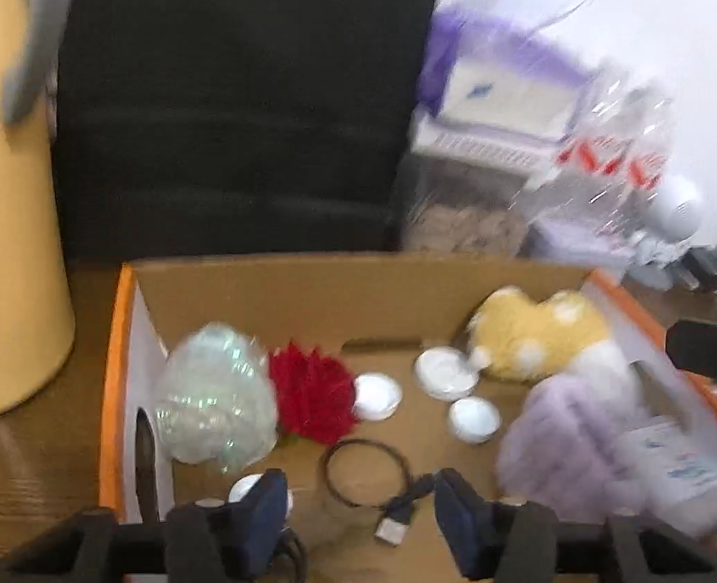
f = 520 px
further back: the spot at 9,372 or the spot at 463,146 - the spot at 463,146
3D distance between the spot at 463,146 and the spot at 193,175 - 0.186 m
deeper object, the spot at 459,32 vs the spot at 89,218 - the spot at 89,218
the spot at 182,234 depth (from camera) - 0.374 m
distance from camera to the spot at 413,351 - 0.346 m
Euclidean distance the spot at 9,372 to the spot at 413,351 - 0.254 m
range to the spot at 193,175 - 0.352 m
